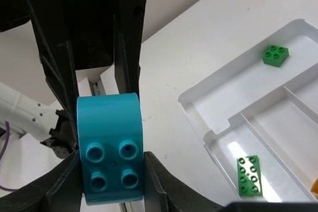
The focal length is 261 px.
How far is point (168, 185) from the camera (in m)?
0.093
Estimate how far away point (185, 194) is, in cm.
8.4
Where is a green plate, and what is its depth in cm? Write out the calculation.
Location: (250, 175)
Endpoints: (247, 155), (250, 197)
Size in pixels = √((250 - 247)² + (197 - 155)²) = 42 px
Physical size ≈ 6.8 cm
Depth = focal length × physical size / size in pixels = 261 × 6.8 / 42 = 42.3 cm
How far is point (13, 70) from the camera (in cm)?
76.3
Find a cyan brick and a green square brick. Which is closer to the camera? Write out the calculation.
Cyan brick: pixel (108, 155), depth ≈ 12.9 cm
Green square brick: pixel (275, 54), depth ≈ 48.2 cm
Depths: 12.9 < 48.2
Closer to the camera: cyan brick
